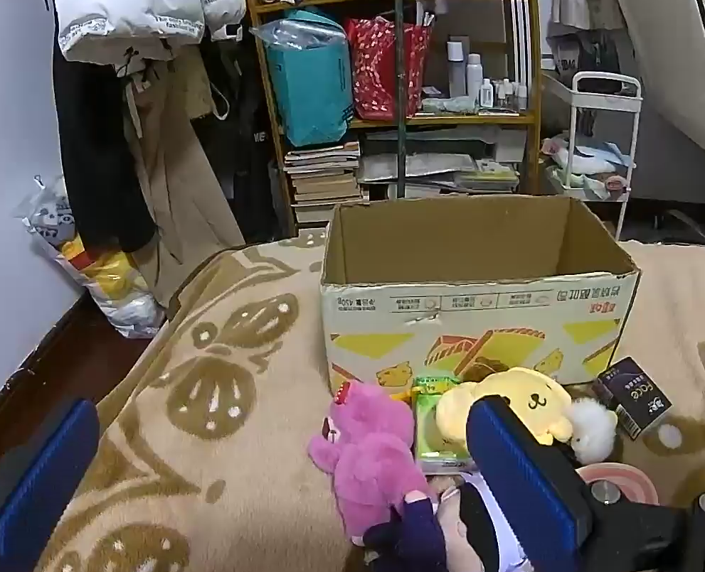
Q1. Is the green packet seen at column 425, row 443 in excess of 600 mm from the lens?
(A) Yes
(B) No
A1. B

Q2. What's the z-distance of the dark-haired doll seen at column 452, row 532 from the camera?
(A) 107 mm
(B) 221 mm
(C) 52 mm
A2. B

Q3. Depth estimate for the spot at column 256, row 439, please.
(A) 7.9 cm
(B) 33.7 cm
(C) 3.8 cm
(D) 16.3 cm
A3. B

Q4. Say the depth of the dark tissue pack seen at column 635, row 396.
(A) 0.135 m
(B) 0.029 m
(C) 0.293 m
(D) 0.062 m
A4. C

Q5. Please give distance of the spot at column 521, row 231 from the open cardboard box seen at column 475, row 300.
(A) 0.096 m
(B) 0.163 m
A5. B

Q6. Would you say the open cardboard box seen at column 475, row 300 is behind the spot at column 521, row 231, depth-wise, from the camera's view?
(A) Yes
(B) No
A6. B

